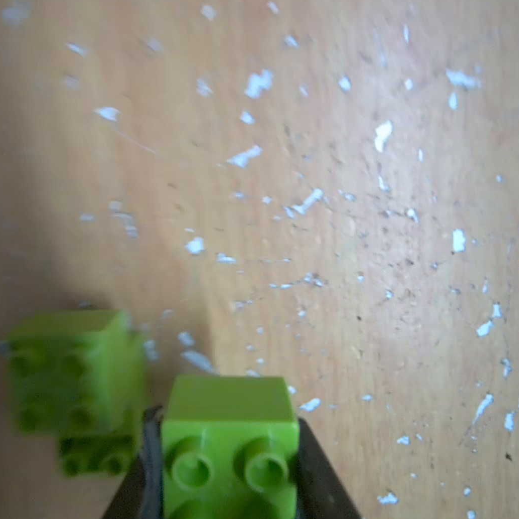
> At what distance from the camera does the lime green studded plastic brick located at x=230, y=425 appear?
72 millimeters
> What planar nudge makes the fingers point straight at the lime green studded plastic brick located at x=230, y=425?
1 millimeter right and 23 millimeters up
